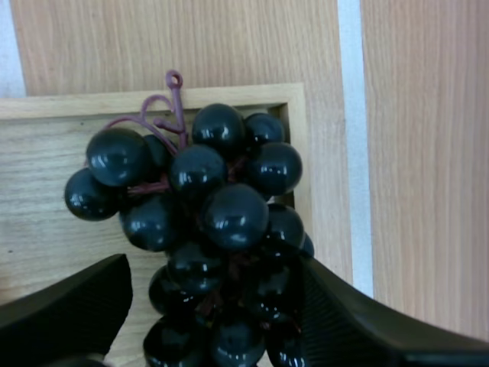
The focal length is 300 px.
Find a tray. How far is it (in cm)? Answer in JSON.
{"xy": [46, 146], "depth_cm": 13.0}
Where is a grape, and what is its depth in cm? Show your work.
Location: (207, 207)
Opposite edges: (211, 193), (259, 241)
Size in pixels = sqrt((259 - 211)**2 + (241 - 193)**2) = 68 px
Actual size ~ 2.1 cm
Depth = focal length * actual size / size in pixels = 300 * 2.1 / 68 = 9.3 cm
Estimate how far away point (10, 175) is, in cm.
13.0
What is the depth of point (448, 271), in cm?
17.1
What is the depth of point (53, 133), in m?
0.129
